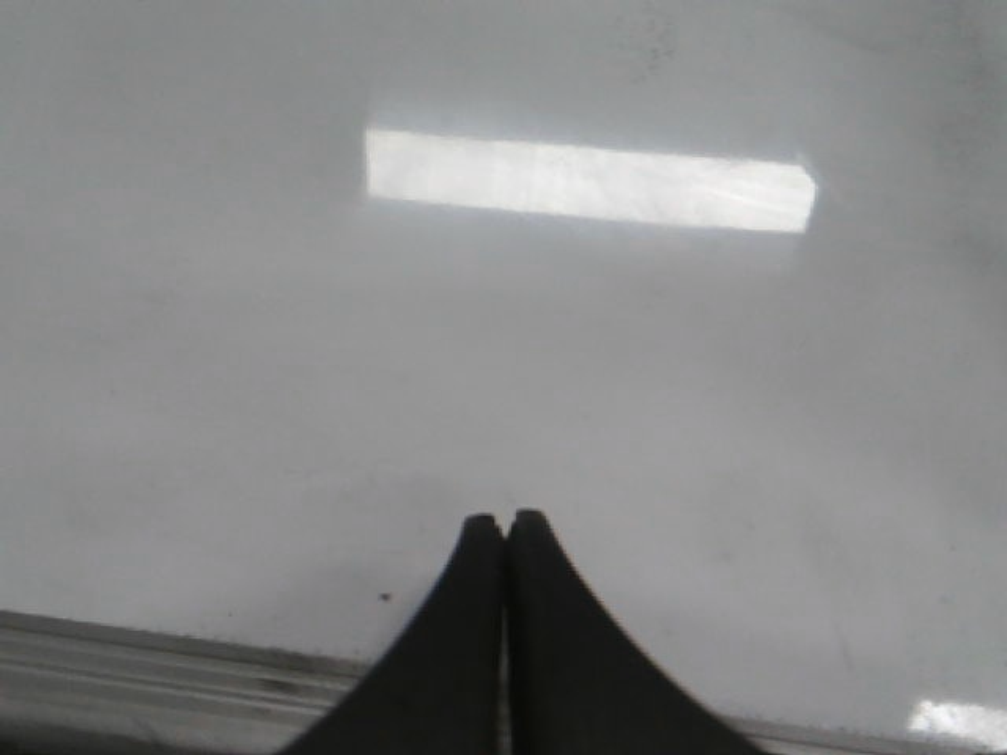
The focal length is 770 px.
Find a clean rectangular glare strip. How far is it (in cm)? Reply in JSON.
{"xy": [491, 173], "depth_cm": 18.3}
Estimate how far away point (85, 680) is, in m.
0.17
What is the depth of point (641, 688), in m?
0.07
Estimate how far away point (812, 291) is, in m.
0.18
